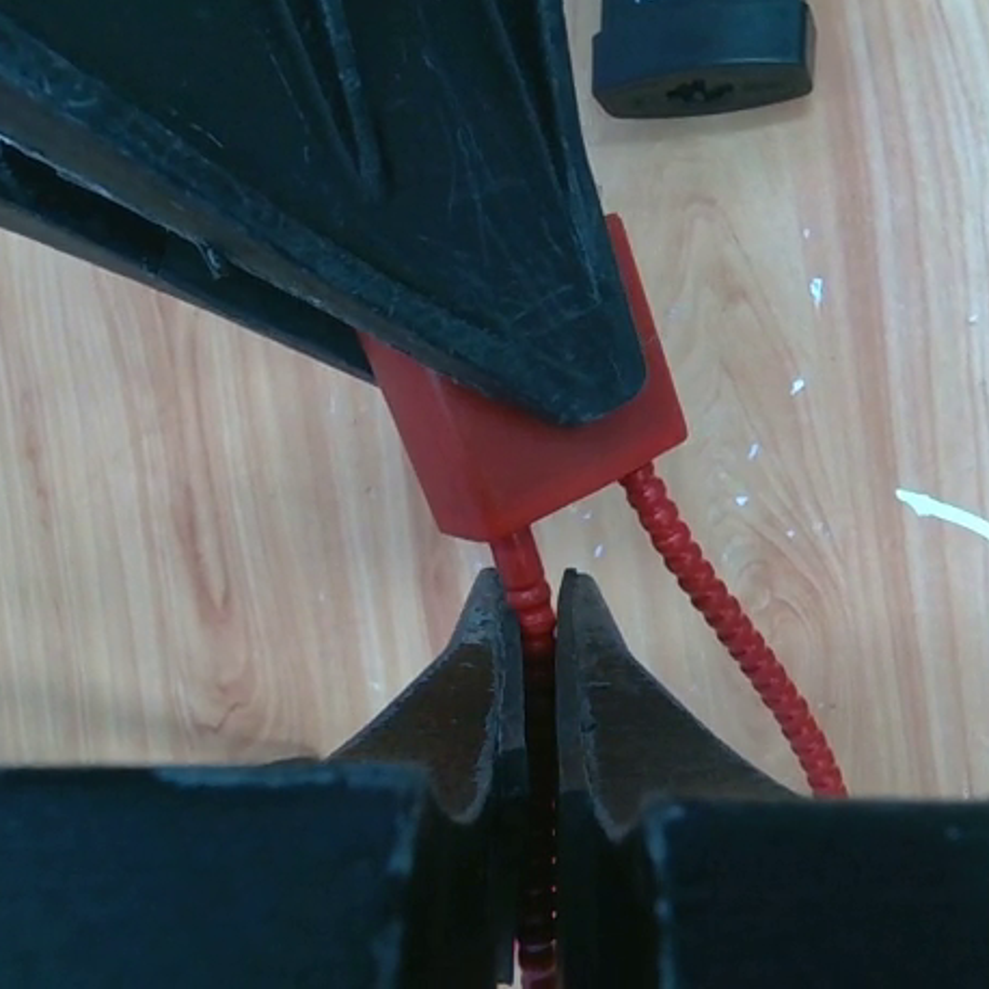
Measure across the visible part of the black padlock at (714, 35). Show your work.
True size ≈ 5.6 cm
Opposite edges: (594, 35), (810, 35)
Size in pixels = 810 - 594 = 216 px
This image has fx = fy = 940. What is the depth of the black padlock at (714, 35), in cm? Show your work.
Distance from the camera = focal length * true size / size in pixels = 940 * 5.6 / 216 = 24.4 cm
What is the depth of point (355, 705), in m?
0.32
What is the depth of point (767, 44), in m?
0.23
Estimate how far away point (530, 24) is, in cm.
9.3
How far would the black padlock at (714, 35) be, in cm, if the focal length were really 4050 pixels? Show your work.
Distance from the camera = focal length * true size / size in pixels = 4050 * 5.6 / 216 = 105.0 cm
